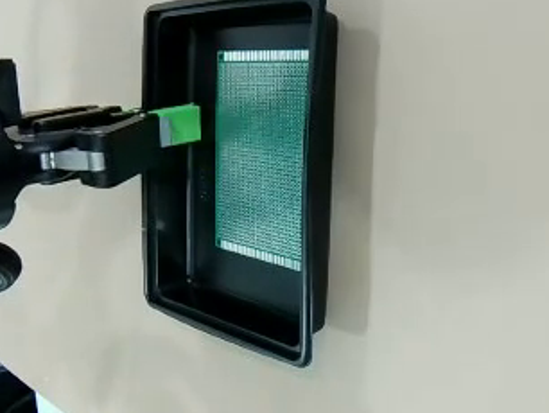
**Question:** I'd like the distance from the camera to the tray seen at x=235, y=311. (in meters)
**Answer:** 0.376m.

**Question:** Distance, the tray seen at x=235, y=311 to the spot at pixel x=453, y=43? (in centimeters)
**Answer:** 19.8cm.

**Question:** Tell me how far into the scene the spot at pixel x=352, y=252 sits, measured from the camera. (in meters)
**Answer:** 0.327m.

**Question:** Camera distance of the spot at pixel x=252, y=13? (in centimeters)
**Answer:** 33.1cm.

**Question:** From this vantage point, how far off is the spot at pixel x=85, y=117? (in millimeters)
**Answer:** 334mm.

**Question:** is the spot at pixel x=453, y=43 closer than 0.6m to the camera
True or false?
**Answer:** True.

